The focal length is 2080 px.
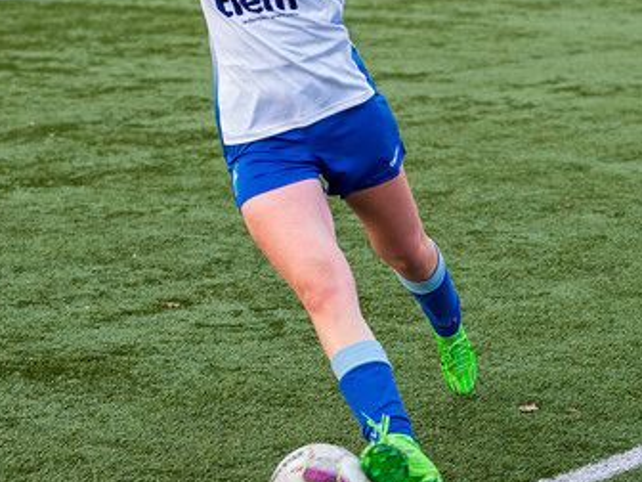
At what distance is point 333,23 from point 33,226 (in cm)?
349

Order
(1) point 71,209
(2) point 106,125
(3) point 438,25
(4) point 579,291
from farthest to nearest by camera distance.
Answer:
(3) point 438,25, (2) point 106,125, (1) point 71,209, (4) point 579,291

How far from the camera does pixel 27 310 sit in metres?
7.23

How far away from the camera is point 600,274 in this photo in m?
7.61

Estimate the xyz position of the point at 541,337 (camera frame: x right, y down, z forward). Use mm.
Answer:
(719, 315, 6759)

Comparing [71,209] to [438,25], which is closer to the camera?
[71,209]

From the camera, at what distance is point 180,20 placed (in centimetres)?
1643

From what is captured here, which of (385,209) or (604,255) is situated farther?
(604,255)

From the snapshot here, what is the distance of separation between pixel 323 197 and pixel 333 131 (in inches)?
6.9

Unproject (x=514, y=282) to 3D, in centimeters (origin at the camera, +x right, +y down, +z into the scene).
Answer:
(71, 15, 759)

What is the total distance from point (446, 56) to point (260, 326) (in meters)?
7.25

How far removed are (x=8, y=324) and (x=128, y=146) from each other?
145 inches

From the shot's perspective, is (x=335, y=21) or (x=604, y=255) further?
(x=604, y=255)

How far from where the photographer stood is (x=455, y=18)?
53.3 ft

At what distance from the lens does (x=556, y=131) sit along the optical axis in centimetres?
1090

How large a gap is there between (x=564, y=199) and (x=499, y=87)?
3545mm

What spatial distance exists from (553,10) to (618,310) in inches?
390

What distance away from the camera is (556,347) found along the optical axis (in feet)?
21.7

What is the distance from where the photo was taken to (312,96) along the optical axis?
5.34 m

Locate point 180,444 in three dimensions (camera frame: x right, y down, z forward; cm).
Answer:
(-38, 55, 565)

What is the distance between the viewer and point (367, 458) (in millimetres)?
4839

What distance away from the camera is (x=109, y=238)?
332 inches

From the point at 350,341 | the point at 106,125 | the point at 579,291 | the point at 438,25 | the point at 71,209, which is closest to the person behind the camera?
the point at 350,341
